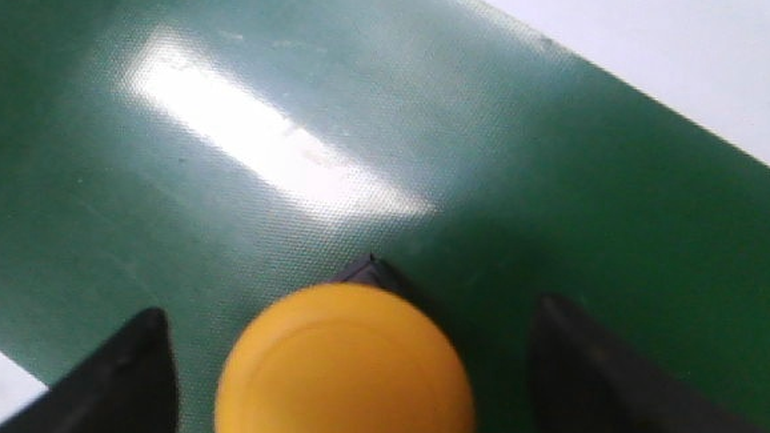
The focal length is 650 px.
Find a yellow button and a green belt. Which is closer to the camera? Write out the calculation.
Yellow button: pixel (345, 397), depth ≈ 8.9 cm
Green belt: pixel (257, 69), depth ≈ 17.5 cm
Depths: 8.9 < 17.5
Closer to the camera: yellow button
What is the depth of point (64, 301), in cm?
17.3
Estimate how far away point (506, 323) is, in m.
0.164
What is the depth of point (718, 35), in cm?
23.7
